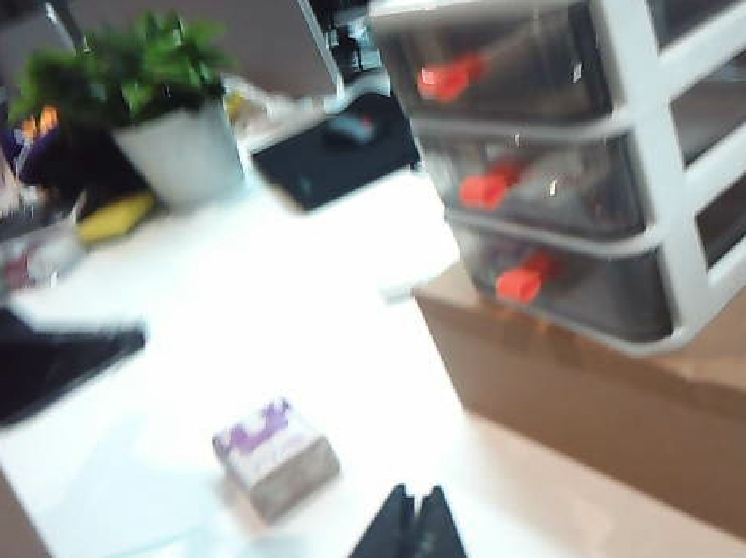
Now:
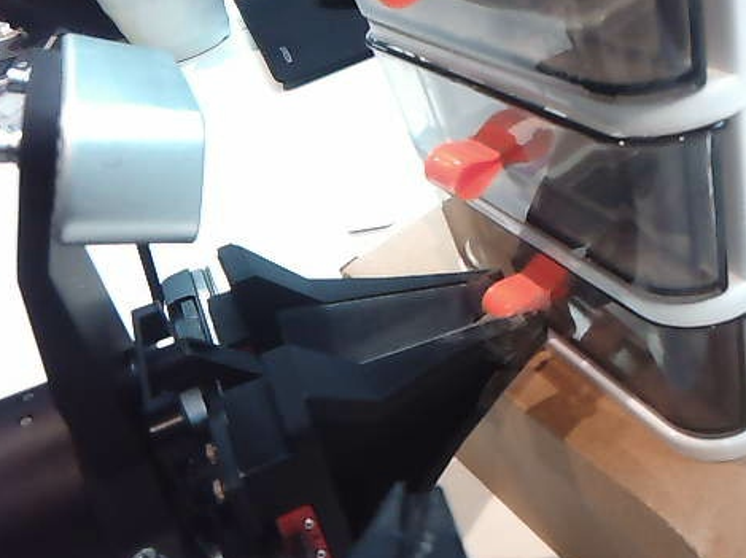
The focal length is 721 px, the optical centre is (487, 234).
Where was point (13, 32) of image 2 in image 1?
[44, 196]
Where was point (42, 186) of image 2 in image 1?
moved
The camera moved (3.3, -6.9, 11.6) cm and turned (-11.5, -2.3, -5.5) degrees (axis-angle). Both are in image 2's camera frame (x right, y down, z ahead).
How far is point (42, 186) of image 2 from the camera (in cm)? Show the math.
Match in image 1: it moved, so can't triangulate
Depth ≈ 12.1 cm
